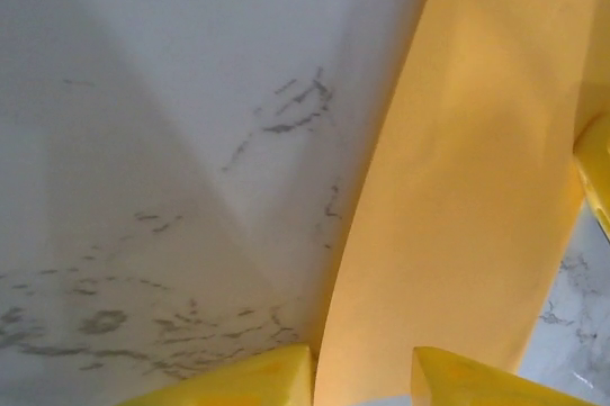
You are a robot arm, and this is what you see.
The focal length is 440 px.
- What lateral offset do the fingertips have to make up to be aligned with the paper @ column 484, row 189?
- 3.0 centimetres to the right
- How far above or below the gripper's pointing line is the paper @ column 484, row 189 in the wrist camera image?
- 2.8 centimetres up
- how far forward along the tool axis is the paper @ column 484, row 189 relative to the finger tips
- about 3.2 centimetres
